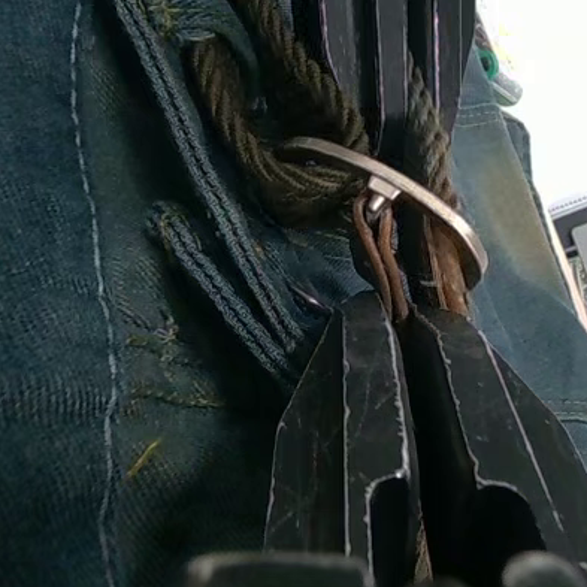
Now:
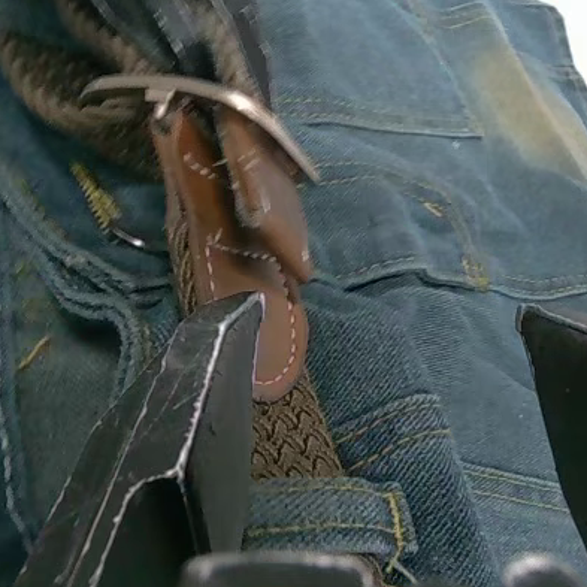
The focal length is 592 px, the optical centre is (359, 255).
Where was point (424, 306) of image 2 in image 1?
hidden
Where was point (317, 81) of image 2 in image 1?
hidden
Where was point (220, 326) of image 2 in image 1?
on the gripper
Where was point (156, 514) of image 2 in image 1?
on the gripper
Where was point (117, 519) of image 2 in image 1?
on the gripper
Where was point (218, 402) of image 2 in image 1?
on the gripper
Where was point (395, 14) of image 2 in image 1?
hidden
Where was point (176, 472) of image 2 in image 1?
on the gripper
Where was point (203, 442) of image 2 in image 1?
on the gripper
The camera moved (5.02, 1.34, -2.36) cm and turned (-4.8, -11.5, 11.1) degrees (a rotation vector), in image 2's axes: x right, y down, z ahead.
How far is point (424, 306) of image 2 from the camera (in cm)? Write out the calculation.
In image 1: hidden, so can't triangulate
Estimated depth: about 18.7 cm
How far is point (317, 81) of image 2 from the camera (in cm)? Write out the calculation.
In image 1: hidden, so can't triangulate
Estimated depth: about 21.4 cm
